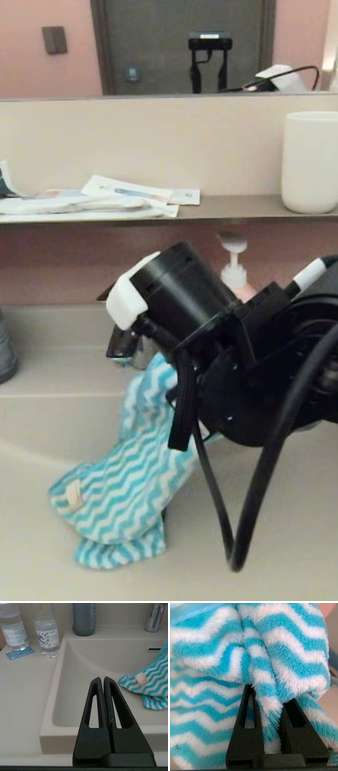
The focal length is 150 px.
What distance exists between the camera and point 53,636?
44.2cm

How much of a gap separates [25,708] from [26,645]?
0.886ft

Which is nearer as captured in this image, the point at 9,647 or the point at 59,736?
the point at 59,736

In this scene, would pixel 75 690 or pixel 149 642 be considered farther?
pixel 149 642

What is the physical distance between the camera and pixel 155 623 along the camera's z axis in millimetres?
477

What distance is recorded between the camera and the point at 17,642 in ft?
1.609

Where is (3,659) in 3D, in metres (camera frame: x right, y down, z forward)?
(-0.246, -0.084, 0.473)

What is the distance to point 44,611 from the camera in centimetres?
40.3

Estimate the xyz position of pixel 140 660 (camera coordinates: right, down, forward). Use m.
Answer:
(0.183, -0.087, 0.490)

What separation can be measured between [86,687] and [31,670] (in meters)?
0.160

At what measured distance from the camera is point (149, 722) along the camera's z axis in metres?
0.366

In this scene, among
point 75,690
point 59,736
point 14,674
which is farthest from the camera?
point 14,674

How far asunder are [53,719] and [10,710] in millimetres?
141

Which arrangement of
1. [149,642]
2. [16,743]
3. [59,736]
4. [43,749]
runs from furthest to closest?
[149,642] > [16,743] > [43,749] > [59,736]

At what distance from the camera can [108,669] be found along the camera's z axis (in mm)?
503

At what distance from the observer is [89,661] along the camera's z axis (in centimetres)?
49.1

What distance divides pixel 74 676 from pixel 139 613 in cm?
32.5

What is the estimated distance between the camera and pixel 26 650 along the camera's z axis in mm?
507

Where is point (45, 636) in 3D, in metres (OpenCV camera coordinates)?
(-0.108, -0.142, 0.435)

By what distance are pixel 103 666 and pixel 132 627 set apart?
174 mm

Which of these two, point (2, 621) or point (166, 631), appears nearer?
point (2, 621)

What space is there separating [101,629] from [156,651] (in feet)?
0.640

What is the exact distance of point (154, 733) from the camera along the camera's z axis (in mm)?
210
